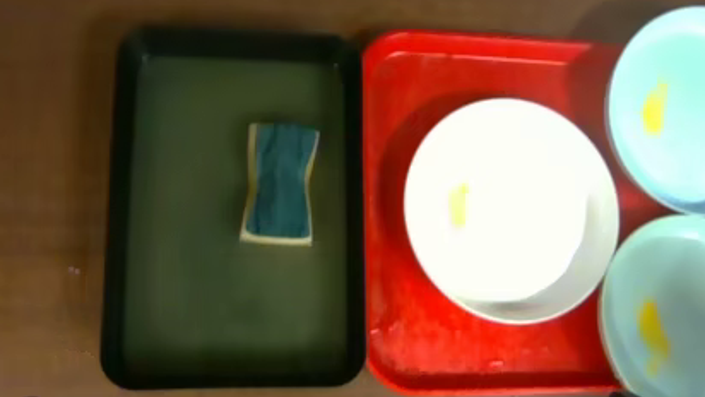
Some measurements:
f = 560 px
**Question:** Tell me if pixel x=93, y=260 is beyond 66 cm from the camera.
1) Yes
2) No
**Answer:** 2)

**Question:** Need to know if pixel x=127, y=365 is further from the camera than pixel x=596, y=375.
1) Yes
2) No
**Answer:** 2)

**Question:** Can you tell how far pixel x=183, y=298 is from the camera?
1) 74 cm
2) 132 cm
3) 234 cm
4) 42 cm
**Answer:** 4)

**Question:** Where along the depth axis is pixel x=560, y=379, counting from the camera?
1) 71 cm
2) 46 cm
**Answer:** 2)

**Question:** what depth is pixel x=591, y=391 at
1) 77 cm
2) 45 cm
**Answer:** 2)

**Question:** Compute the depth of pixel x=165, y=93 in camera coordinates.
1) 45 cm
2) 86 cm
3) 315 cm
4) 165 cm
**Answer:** 1)

